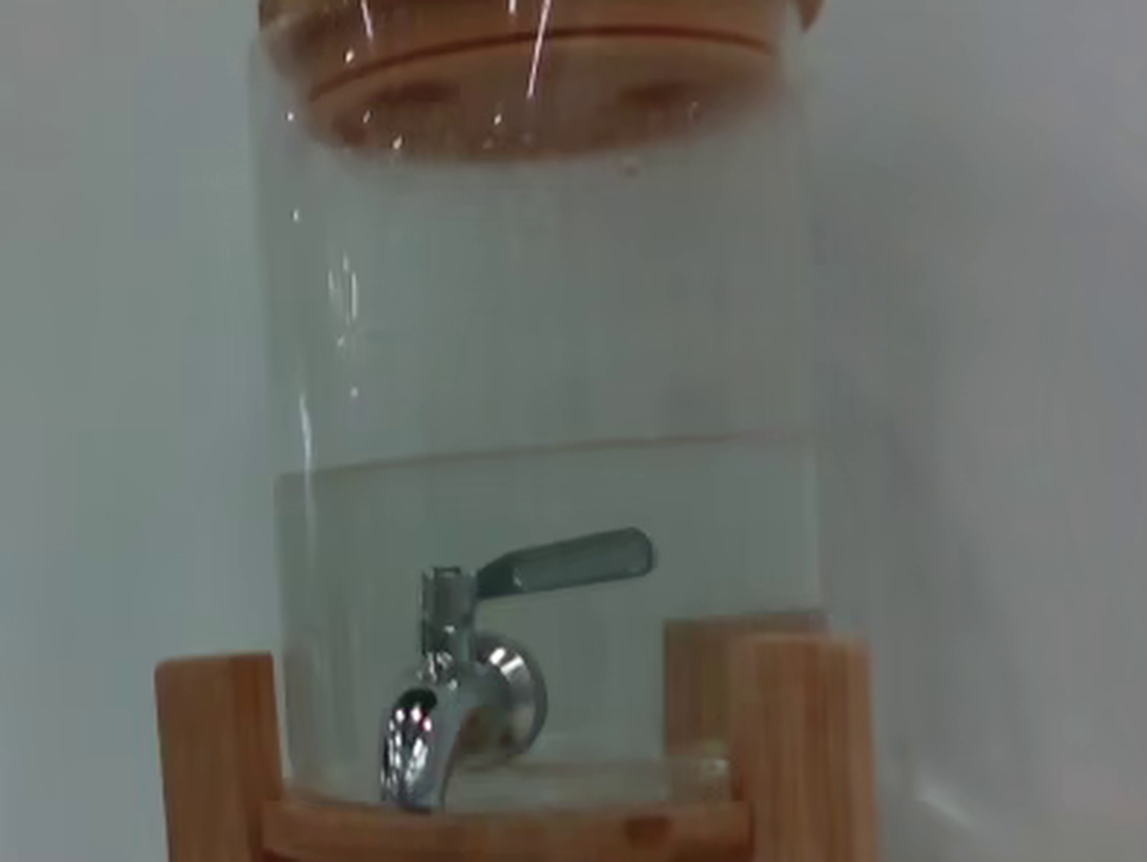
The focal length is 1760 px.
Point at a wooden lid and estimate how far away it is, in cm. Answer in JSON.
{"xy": [540, 1], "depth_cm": 42.3}
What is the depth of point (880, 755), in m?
0.570
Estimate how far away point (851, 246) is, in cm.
56.3
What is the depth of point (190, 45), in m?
0.714
